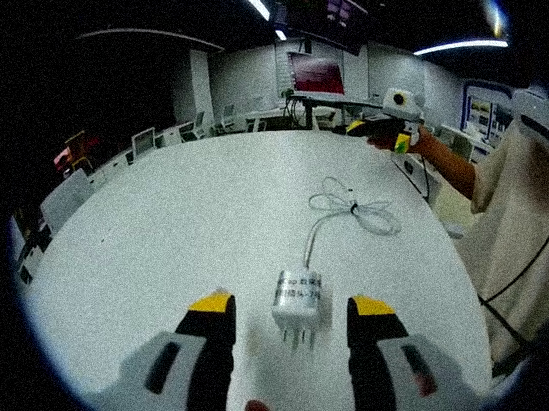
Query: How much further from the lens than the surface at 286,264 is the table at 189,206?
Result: The table at 189,206 sits 10.6 centimeters further back.
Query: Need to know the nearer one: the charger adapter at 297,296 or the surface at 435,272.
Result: The charger adapter at 297,296 is nearer the lens.
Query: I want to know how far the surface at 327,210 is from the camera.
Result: About 25.7 centimeters.
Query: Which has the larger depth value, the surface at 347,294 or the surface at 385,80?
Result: The surface at 385,80 sits farther back.
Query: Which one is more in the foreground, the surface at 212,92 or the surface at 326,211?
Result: The surface at 326,211, by the look of it.
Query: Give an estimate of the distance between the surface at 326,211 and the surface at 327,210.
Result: Roughly 0.2 centimeters.
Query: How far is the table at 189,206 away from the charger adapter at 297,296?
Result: Somewhere around 26.3 centimeters.
